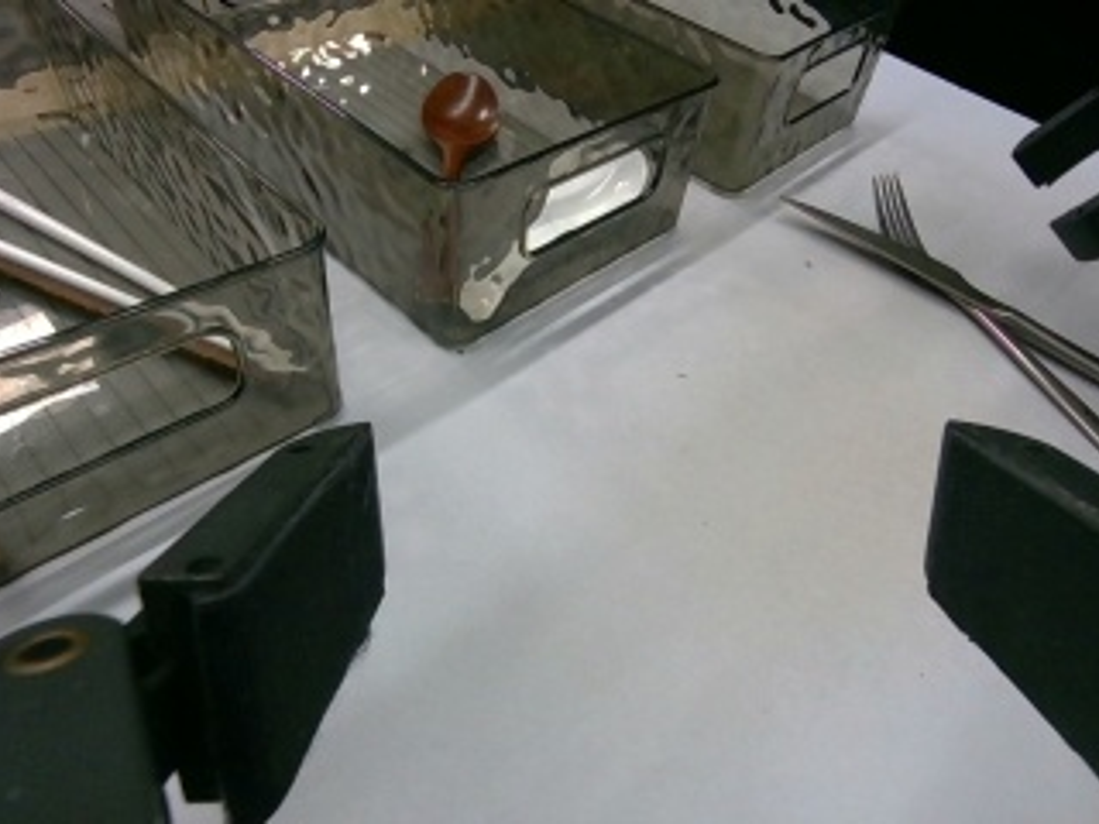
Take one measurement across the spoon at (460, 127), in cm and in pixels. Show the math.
True size ≈ 3.7 cm
Edge pixels: (424, 127), (496, 127)
Size in the image = 496 − 424 = 72 px
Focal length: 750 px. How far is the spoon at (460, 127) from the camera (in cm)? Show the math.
Depth = focal length × true size ÷ size in the image = 750 × 3.7 ÷ 72 = 38.5 cm
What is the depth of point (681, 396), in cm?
30.1
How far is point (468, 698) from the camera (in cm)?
21.0
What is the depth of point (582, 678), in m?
0.219
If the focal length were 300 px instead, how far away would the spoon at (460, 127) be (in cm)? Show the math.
Depth = focal length × true size ÷ size in the image = 300 × 3.7 ÷ 72 = 15.4 cm
